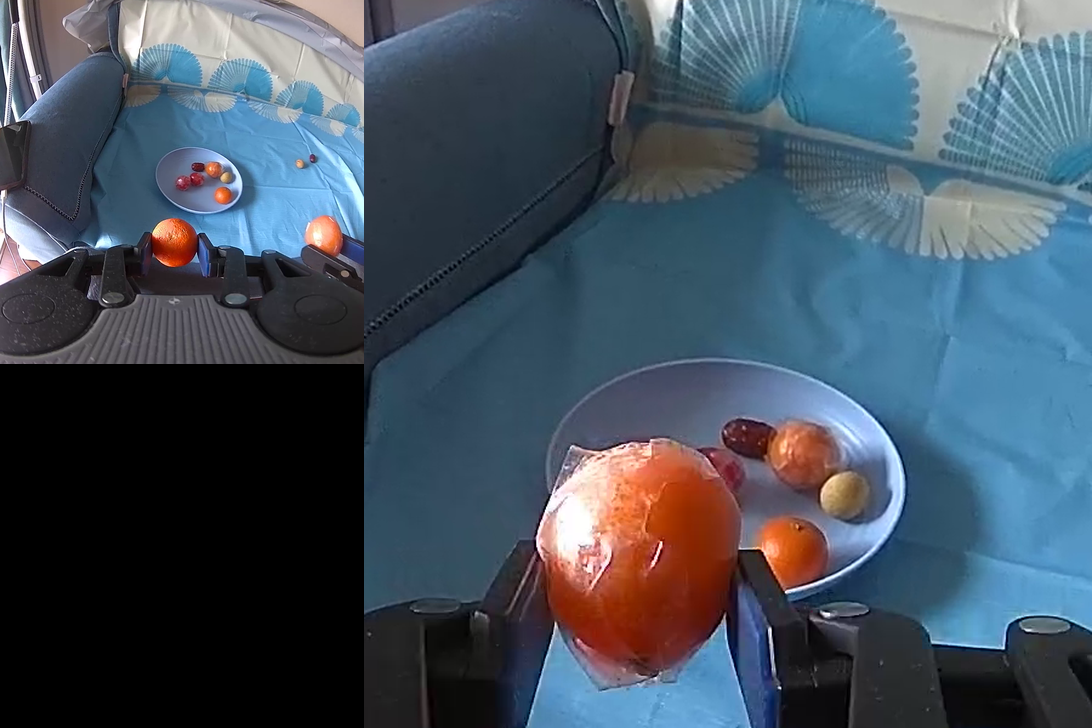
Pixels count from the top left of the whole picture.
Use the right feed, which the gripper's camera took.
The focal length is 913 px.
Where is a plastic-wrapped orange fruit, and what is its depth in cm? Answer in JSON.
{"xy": [642, 568], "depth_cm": 12.7}
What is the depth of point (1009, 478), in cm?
51.4
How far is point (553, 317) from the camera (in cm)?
66.3
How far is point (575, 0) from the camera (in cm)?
86.8
